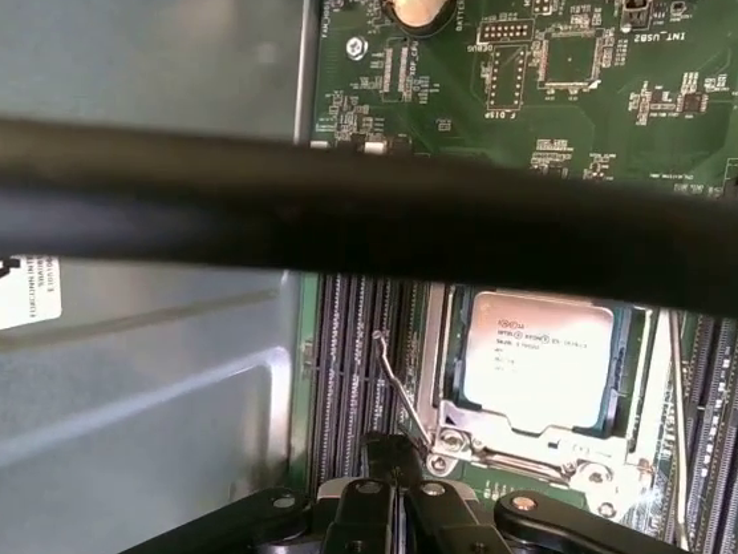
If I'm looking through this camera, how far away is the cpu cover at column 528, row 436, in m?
0.171 meters

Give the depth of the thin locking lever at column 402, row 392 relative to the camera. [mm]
192 millimeters

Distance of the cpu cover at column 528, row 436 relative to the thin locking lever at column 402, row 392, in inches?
1.8 inches

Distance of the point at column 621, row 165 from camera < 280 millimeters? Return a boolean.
true

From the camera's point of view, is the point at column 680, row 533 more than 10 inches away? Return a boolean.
false

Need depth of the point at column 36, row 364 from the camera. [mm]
109 millimeters

